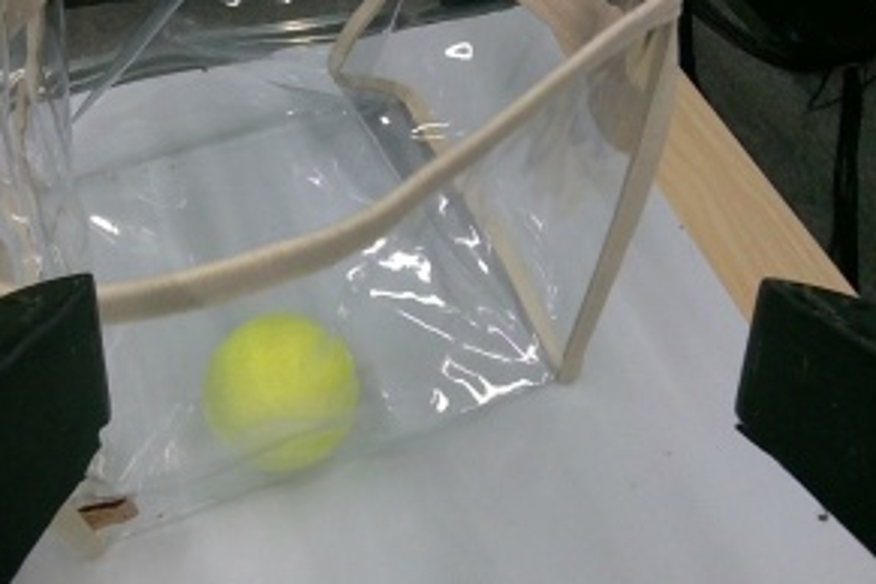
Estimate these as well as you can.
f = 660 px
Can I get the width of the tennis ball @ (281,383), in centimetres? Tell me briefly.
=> For the tennis ball @ (281,383), the width is 6.4 centimetres.
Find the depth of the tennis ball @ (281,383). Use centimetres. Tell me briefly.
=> The tennis ball @ (281,383) has a depth from the camera of 26.4 centimetres.
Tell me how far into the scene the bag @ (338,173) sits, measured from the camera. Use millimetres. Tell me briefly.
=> Relative to the camera, the bag @ (338,173) sits at a depth of 395 millimetres.
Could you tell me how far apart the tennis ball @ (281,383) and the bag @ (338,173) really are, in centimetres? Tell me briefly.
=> The real-world distance between the tennis ball @ (281,383) and the bag @ (338,173) is approximately 16.7 centimetres.
